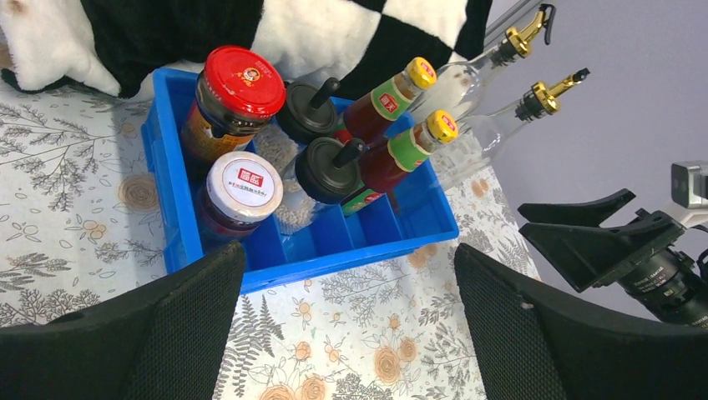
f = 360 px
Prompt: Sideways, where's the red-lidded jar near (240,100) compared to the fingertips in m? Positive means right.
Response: -0.085

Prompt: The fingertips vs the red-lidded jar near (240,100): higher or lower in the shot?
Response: lower

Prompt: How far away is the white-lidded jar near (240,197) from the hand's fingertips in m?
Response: 0.161

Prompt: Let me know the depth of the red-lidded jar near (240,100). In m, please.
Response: 0.270

